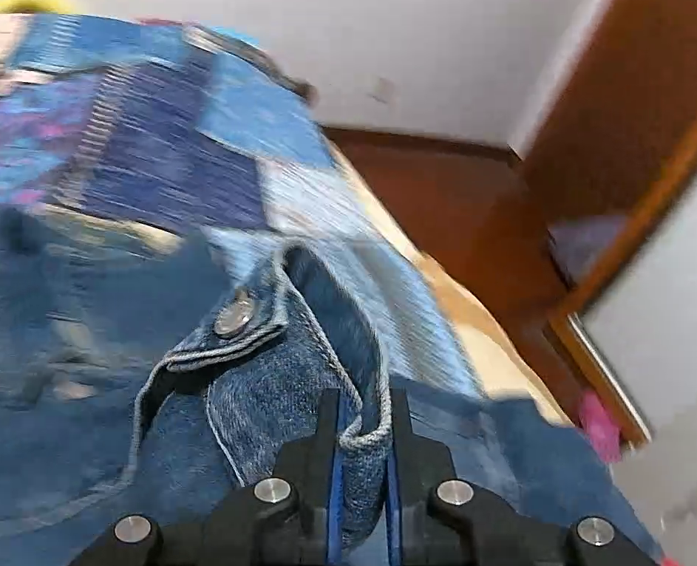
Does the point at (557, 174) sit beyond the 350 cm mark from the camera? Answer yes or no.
no
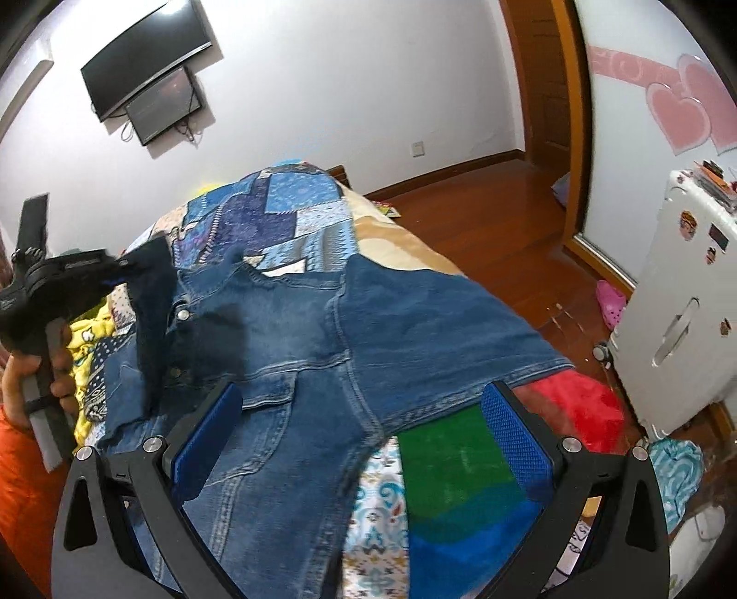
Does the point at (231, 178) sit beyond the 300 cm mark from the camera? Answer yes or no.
no
